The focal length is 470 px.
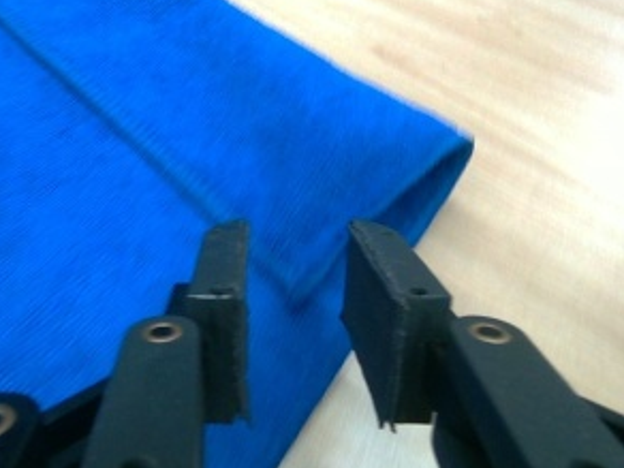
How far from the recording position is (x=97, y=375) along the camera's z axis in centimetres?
9.5

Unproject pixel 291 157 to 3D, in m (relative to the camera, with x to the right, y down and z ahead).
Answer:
(-0.007, -0.024, 0.148)

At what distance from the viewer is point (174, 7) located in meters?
0.18

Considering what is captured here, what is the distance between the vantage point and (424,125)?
15.0 cm

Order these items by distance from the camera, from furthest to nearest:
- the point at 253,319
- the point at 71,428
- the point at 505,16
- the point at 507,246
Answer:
1. the point at 505,16
2. the point at 507,246
3. the point at 253,319
4. the point at 71,428

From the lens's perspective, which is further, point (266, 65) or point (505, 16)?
point (505, 16)

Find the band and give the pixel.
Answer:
(298, 278)

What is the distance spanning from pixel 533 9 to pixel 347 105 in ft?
0.47

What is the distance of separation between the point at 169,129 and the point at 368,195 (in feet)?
0.24

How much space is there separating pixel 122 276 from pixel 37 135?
0.07 metres

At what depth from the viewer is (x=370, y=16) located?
0.21 meters

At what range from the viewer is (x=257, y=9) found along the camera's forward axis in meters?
0.20

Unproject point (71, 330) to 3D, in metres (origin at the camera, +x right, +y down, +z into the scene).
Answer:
(-0.055, 0.022, 0.101)

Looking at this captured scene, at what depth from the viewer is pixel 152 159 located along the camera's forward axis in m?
0.15

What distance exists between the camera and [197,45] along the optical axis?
0.574 ft

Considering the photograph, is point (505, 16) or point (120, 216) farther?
point (505, 16)

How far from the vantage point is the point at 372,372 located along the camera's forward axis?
0.08 m

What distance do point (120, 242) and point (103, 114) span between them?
0.06m
